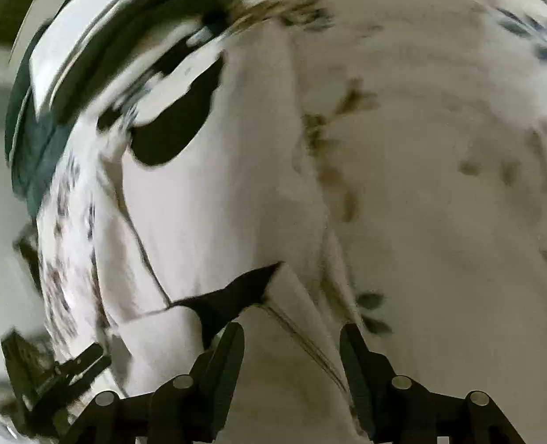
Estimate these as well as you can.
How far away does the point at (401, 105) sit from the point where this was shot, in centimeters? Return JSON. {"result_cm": 16.3}
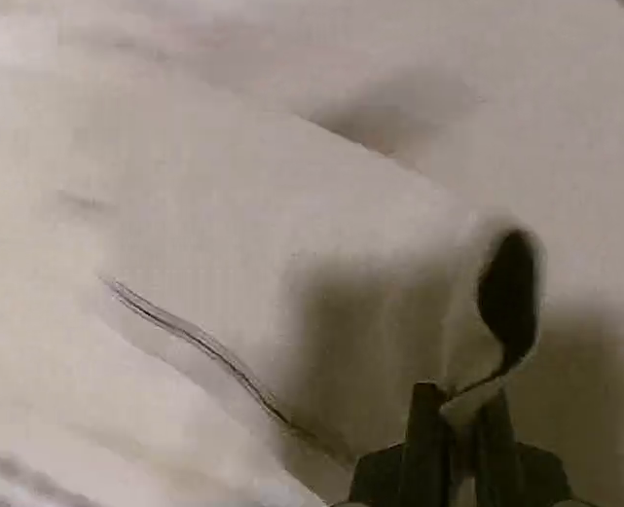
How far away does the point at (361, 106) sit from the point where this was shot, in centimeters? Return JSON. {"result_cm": 28.1}
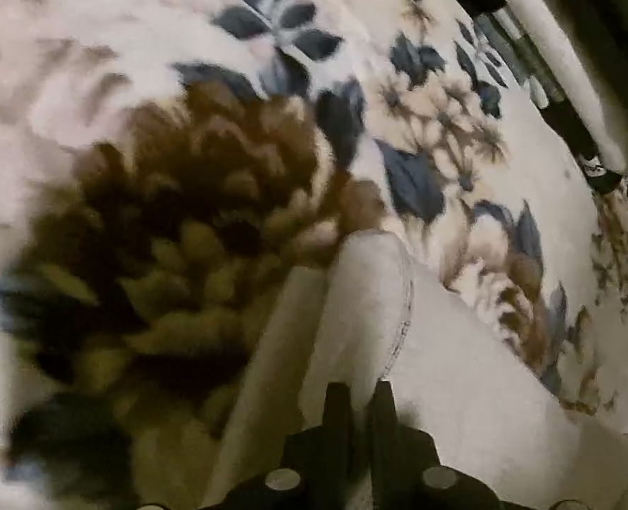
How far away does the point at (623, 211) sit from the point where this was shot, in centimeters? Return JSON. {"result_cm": 37.5}
